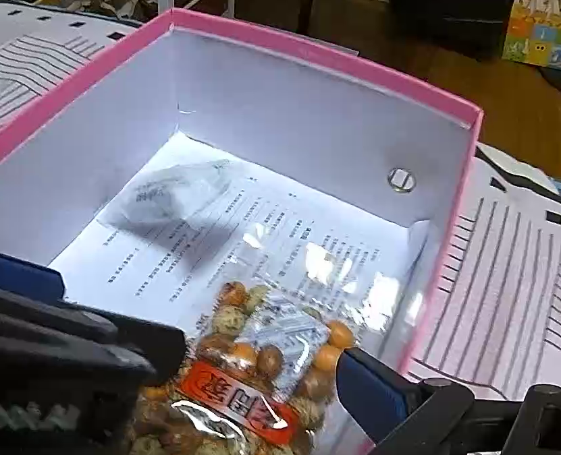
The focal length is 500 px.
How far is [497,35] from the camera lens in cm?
125.4

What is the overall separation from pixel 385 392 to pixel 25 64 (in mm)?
426

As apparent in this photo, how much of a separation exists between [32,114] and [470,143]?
210 mm

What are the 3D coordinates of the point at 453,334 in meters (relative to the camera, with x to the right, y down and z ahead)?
(0.100, 0.059, 0.272)

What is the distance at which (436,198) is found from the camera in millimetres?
290

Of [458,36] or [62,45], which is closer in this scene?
[62,45]

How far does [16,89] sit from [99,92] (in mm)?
171

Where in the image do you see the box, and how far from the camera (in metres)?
(310, 52), 0.270 metres

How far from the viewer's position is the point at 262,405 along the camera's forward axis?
213 mm

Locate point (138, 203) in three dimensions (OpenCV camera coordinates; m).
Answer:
(-0.089, -0.015, 0.311)

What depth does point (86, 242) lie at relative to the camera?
11.31 inches

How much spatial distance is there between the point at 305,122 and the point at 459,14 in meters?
1.177

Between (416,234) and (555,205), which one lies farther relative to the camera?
(555,205)

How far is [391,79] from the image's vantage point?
0.257 meters

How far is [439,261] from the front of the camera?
0.181 meters

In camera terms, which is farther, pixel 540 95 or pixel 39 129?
pixel 540 95

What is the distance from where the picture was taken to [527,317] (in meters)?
0.283

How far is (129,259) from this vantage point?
0.930 ft
